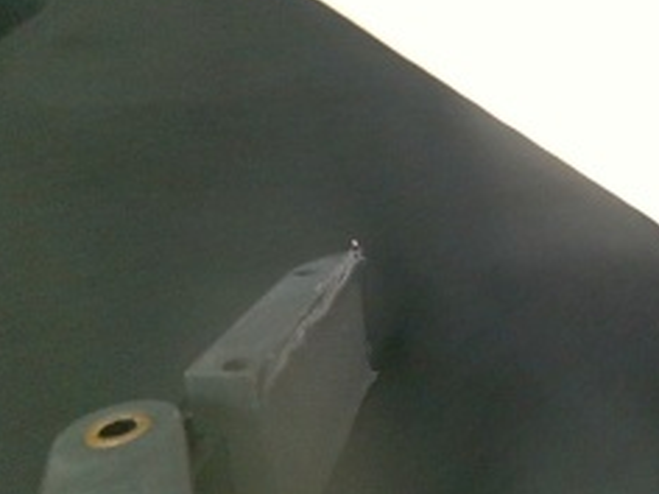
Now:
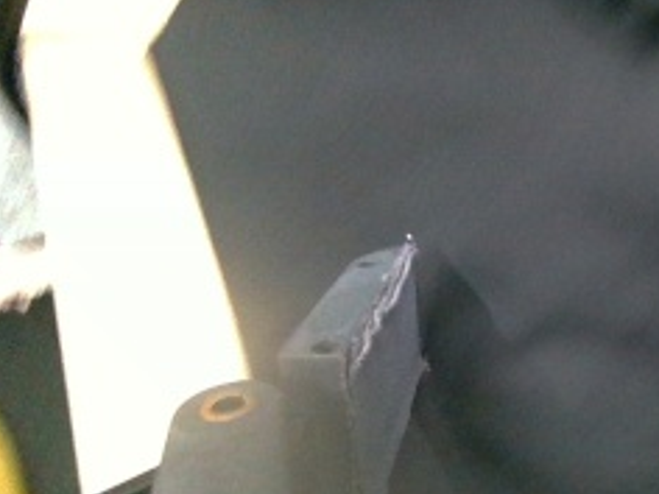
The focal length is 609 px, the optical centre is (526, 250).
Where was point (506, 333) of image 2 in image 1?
moved
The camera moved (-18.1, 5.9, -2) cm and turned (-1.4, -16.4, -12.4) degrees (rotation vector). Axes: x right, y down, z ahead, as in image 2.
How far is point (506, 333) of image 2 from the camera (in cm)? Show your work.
Same point in image 1: it moved, so can't triangulate
Estimated depth: about 16.0 cm
